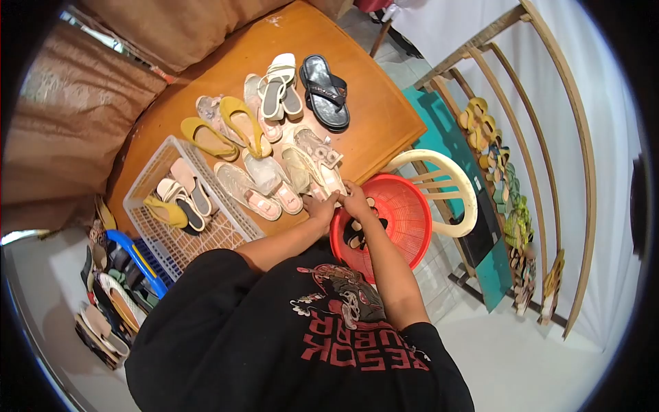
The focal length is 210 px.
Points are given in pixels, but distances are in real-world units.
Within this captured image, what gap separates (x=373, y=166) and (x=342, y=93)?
260 mm

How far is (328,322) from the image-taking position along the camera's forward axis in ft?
0.777

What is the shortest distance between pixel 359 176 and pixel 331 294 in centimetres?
46.0

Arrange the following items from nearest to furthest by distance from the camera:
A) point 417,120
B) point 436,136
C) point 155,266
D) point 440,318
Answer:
point 155,266 < point 417,120 < point 436,136 < point 440,318

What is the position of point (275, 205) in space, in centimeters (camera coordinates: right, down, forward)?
(-14.8, -0.5, 64.5)

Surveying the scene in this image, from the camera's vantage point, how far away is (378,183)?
99.1 centimetres

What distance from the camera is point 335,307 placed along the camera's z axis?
26.9cm

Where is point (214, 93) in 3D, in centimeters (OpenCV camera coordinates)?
(-39.8, -41.1, 61.5)

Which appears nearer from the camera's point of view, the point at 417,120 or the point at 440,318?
the point at 417,120

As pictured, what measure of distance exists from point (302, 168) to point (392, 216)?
2.093 ft

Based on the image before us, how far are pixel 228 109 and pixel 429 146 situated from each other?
2.636 ft

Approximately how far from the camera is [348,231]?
0.991 meters

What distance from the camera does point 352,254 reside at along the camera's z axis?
94.7 centimetres

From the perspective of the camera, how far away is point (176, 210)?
0.560 metres

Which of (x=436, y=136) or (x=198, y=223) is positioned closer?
(x=198, y=223)

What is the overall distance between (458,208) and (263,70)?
3.349ft

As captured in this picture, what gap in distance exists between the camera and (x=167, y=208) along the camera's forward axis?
55.6 cm

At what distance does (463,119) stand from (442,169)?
0.221 meters

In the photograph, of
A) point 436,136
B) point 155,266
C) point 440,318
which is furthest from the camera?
point 440,318

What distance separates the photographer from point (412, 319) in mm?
322

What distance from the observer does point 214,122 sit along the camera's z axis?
58.2 centimetres

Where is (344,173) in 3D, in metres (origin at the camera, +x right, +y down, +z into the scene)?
(0.067, -0.109, 0.680)

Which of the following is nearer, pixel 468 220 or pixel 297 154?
pixel 297 154
